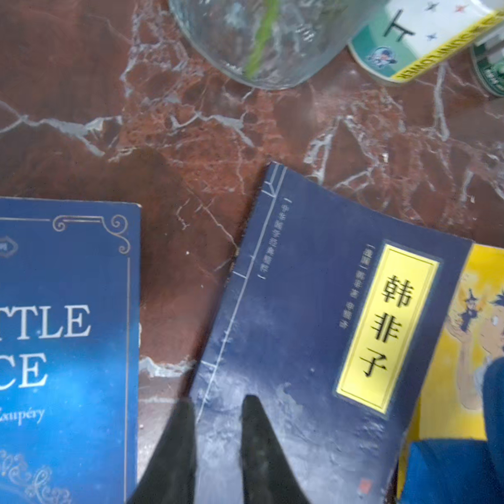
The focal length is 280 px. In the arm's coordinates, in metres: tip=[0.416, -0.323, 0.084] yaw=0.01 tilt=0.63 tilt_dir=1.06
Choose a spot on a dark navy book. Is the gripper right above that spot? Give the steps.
Dark navy book: at (345, 279)
Spot straight below the gripper: (177, 354)
Error right in the picture ≈ 0.104 m
Error up in the picture ≈ 0.038 m
Picture right, in the arm's axes = (cos(yaw), sin(yaw)) = (cos(0.01), sin(0.01)) = (1.000, 0.010)
Picture up, in the arm's axes = (-sin(yaw), cos(yaw)) = (-0.010, 1.000)
Move = error right * picture right + error up * picture up = 0.104 * (1.000, 0.010) + 0.038 * (-0.010, 1.000) = (0.104, 0.039) m
New position = tip + move = (0.416, -0.323) + (0.104, 0.039) = (0.520, -0.284) m
Distance to move = sqrt(0.104^2 + 0.039^2) = 0.111 m
Lined up (within 0.02 m)? 0.111 >= 0.02, so no
